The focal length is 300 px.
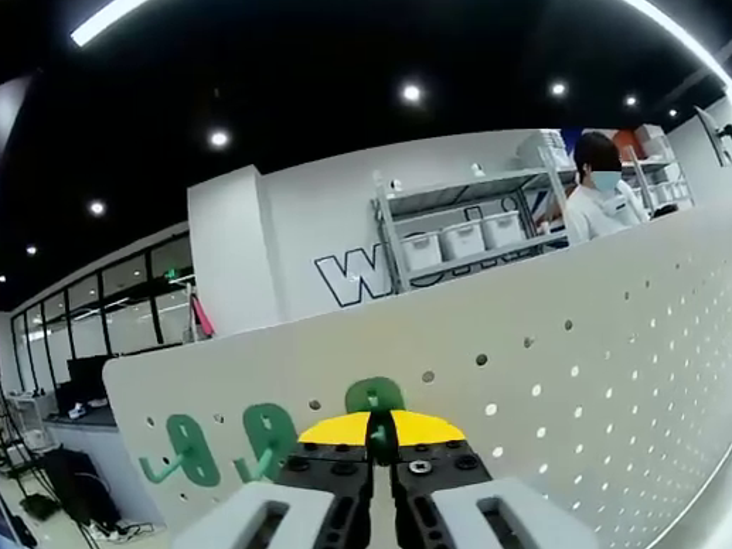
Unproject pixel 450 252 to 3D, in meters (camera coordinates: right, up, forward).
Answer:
(0.603, 0.156, 2.069)

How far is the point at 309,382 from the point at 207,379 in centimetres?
5.2

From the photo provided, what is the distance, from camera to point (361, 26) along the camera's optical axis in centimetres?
171.7

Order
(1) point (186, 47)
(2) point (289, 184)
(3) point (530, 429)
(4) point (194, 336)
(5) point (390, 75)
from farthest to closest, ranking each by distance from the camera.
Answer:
1. (2) point (289, 184)
2. (5) point (390, 75)
3. (4) point (194, 336)
4. (1) point (186, 47)
5. (3) point (530, 429)

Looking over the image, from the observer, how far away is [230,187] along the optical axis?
2.40m

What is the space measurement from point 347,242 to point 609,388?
8.392 feet

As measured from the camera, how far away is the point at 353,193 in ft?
8.87

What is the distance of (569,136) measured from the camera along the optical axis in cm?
292.6

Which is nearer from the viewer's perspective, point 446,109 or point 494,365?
point 494,365

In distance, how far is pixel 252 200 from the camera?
7.837 ft

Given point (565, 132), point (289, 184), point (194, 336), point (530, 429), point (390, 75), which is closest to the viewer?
point (530, 429)

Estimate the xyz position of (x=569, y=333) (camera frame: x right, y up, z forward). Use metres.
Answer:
(0.103, -0.030, 0.124)

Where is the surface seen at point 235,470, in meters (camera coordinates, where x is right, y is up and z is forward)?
(-0.067, -0.100, 0.119)

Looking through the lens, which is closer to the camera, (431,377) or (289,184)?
(431,377)

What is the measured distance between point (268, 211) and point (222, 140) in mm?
788

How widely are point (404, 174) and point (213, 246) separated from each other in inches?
73.53

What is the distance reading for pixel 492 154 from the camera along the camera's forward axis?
9.162 ft

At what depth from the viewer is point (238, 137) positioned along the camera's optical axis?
2.62m

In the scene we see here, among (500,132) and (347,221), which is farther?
(500,132)

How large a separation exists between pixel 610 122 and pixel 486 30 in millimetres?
2926

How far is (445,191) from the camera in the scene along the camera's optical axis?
2176 mm

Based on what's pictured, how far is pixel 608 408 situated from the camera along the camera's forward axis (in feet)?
0.39

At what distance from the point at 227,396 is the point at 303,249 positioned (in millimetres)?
2566
